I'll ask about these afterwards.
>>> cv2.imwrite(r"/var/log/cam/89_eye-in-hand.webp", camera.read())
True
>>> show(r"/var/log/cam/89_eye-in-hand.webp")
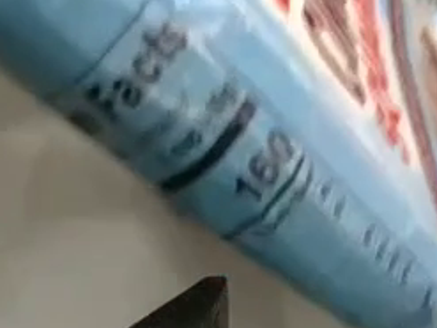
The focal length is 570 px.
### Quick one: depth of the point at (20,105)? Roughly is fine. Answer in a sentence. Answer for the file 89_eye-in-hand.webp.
The camera is separated from the point at (20,105) by 10 inches.

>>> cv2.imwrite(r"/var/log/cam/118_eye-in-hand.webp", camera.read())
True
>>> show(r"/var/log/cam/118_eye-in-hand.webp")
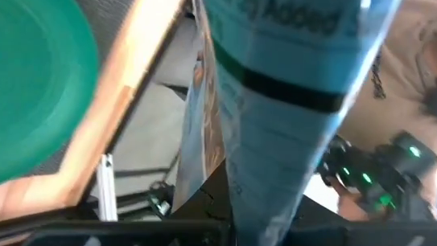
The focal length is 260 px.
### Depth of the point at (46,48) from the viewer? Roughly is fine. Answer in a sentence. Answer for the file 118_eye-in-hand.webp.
The estimated depth of the point at (46,48) from the camera is 10 inches.

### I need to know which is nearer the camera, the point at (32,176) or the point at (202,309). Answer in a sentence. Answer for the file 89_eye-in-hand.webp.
In the comparison between the point at (32,176) and the point at (202,309), the closer to the camera is the point at (202,309).

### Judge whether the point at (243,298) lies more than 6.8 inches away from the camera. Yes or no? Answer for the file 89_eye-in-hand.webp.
yes

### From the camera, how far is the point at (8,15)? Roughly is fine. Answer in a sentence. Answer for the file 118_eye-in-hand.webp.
Along the camera's viewing axis, the point at (8,15) is 9 inches out.

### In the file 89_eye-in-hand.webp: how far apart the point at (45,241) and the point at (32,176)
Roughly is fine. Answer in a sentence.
The point at (45,241) and the point at (32,176) sit about 1 inch from each other.

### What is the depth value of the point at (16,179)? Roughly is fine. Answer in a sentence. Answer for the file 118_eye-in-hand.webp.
The camera sees the point at (16,179) at a depth of 13 inches.

